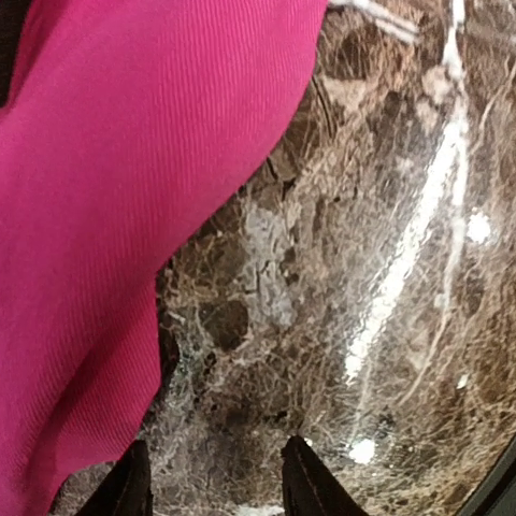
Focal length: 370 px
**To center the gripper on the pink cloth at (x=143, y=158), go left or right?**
Left.

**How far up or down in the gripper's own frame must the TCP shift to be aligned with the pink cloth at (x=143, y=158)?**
Up by 7.3 centimetres.

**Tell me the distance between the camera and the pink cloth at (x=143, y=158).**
9.2 centimetres.

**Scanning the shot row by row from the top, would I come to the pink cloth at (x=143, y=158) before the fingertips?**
Yes.

